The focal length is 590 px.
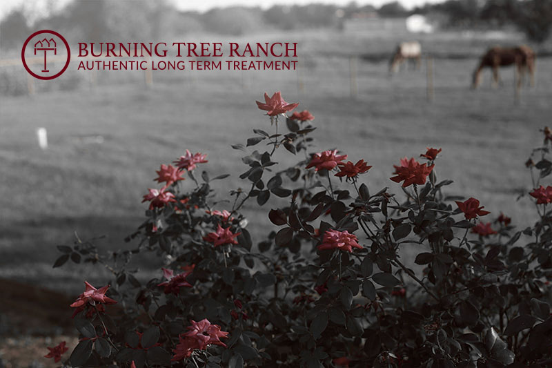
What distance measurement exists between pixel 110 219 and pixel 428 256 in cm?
444

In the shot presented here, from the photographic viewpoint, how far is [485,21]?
31406mm

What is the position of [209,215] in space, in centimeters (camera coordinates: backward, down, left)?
(-180, 9, 20)

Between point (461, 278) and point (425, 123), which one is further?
point (425, 123)

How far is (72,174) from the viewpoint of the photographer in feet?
24.5

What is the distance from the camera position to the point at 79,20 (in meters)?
43.8

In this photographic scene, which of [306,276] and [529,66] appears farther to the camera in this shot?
[529,66]

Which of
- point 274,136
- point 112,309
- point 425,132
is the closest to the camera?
point 274,136

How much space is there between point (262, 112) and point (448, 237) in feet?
42.7

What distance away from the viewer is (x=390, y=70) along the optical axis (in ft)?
72.9

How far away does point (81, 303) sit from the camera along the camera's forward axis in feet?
4.14

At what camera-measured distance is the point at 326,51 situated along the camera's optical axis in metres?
26.5

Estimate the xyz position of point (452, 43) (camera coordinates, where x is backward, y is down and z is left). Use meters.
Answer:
(-29.08, -6.93, -8.72)

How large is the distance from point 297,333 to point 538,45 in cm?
3088

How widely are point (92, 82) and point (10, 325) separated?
2135cm

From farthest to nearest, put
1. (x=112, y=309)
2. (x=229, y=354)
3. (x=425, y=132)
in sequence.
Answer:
(x=425, y=132)
(x=112, y=309)
(x=229, y=354)

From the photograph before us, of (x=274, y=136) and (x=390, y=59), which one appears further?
(x=390, y=59)

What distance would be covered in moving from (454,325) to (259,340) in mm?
509

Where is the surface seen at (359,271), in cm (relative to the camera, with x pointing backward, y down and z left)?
(-148, 22, -21)

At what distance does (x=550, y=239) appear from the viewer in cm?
166

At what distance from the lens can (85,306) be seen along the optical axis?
1297 millimetres

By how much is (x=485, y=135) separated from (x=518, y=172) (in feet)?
10.5

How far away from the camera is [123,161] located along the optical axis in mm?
8320
